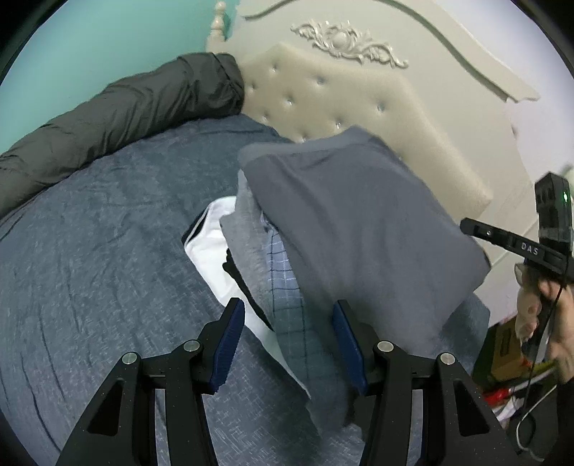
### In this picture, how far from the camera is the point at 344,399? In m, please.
0.101

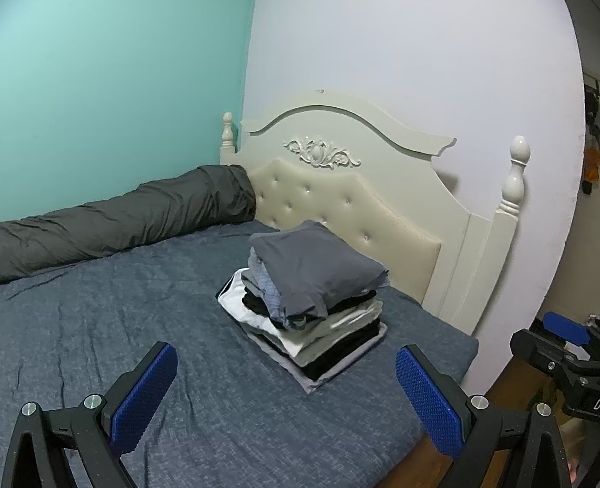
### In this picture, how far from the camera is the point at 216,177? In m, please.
1.206

